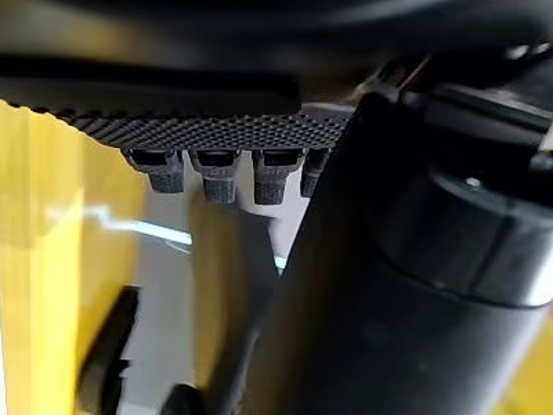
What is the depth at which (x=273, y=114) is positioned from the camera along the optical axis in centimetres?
7.1

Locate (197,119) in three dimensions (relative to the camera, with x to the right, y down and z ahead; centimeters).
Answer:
(-1.5, -1.6, 7.8)

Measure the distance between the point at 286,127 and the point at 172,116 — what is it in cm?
2.3

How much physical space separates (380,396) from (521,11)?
68 mm

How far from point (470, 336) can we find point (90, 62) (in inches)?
3.13

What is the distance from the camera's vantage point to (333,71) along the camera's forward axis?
65 millimetres

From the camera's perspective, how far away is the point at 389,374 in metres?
0.081

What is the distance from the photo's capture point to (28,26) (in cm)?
6.2

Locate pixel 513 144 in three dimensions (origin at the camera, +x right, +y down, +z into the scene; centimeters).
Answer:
(3.6, -0.9, 6.7)

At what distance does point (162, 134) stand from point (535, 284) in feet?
0.238

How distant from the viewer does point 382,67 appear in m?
0.063

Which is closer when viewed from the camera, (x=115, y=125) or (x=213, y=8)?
(x=213, y=8)

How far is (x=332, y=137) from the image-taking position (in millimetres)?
87

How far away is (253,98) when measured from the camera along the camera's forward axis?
2.66 inches

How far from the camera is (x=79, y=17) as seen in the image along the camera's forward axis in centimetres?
6.0

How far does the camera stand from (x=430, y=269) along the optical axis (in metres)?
0.070

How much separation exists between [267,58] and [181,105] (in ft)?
0.060

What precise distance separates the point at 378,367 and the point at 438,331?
0.044 ft

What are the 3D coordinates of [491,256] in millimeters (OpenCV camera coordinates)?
(33, 8, 67)
